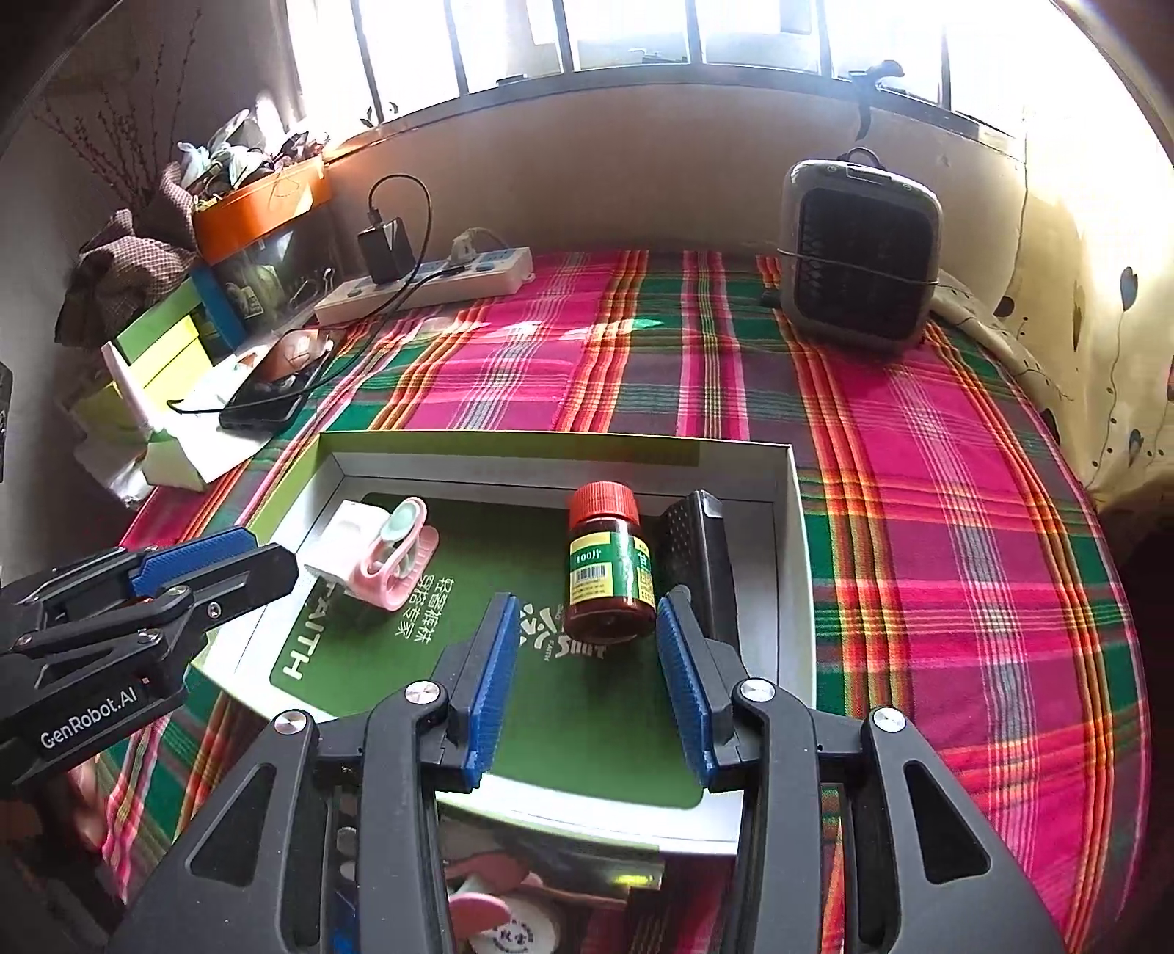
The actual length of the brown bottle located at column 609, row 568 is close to 2.4 inches.
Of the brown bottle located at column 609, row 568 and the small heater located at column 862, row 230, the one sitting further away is the small heater.
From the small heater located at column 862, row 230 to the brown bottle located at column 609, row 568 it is 10.6 inches.
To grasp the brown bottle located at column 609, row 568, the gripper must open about 1.1 inches.
